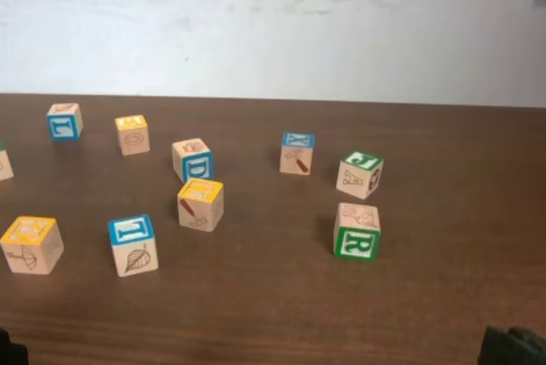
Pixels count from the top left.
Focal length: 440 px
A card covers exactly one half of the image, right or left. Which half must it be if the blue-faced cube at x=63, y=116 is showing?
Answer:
right
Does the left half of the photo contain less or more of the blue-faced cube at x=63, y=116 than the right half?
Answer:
more
